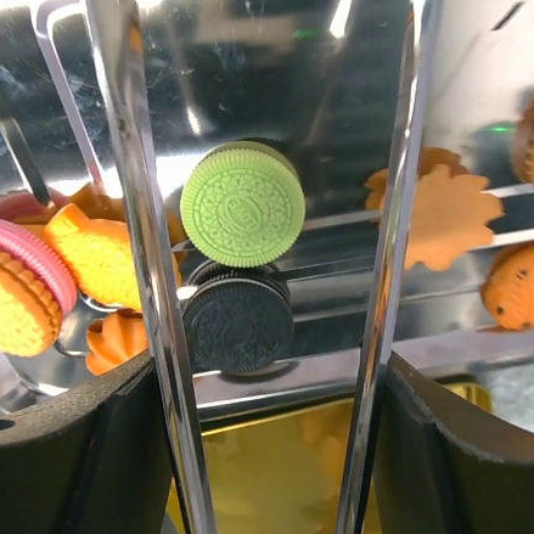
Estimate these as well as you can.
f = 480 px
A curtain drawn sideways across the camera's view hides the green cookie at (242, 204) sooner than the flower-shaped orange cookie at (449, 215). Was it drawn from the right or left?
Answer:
Left
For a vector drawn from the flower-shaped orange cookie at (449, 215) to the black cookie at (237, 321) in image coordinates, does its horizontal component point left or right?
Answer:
Left
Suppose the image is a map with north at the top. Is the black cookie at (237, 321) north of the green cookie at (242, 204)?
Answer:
No
